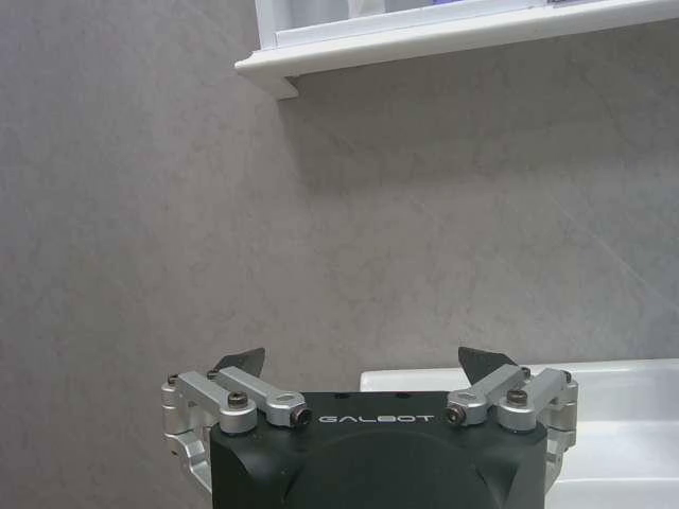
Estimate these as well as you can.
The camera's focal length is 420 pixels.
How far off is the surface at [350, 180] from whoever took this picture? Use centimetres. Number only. 49.7
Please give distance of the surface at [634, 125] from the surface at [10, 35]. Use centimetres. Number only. 75.4
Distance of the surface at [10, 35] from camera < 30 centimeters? Nope.
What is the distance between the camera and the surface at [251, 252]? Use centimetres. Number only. 53.1
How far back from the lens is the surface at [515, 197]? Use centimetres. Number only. 47.3
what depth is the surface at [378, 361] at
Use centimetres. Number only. 53.4
